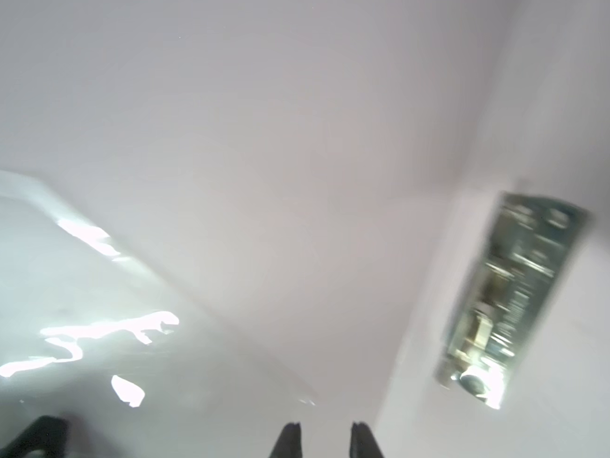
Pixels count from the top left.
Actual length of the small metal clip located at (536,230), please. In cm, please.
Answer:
9.8
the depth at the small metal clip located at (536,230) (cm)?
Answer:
13.9
